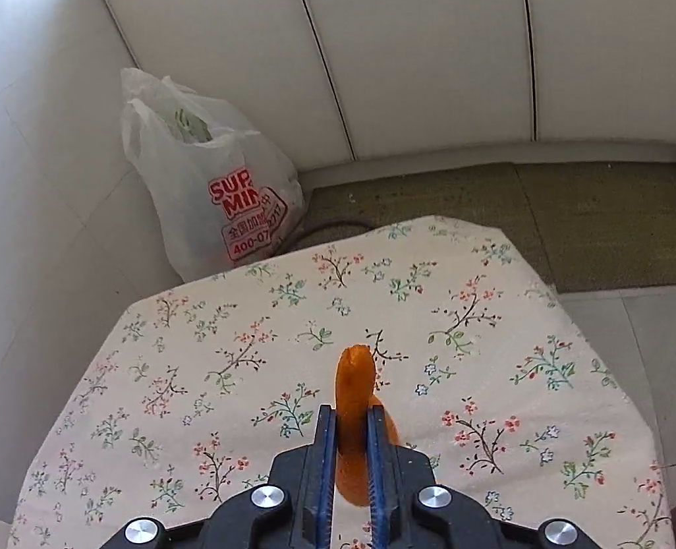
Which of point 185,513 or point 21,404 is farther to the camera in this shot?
point 21,404

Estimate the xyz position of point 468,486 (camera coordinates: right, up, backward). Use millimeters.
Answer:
(83, -134, -225)

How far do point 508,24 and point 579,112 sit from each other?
0.248 m

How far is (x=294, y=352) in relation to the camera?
346 mm

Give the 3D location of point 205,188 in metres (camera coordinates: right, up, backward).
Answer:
(-0.248, 0.165, -0.729)

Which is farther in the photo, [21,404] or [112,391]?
[21,404]

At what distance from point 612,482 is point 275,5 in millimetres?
844

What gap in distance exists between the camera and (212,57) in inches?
28.62

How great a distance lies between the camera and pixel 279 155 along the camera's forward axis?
33.08 inches

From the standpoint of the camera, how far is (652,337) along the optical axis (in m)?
0.495

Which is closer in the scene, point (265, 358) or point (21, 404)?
point (265, 358)

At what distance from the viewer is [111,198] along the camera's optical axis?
69.1cm

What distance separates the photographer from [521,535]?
0.065 meters

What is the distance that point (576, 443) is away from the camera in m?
0.221

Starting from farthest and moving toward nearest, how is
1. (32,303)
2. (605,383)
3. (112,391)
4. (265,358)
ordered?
(32,303) → (112,391) → (265,358) → (605,383)

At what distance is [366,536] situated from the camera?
221mm

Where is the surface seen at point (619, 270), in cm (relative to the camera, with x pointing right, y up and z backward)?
(49.7, 2.0, -59.6)

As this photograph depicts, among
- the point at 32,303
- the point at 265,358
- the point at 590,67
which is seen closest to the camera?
the point at 265,358

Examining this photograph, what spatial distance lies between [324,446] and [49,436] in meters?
0.458

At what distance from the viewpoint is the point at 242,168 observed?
2.429 feet

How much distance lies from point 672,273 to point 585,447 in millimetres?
568

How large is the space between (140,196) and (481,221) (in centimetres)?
69.4

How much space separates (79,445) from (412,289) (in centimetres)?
38.4
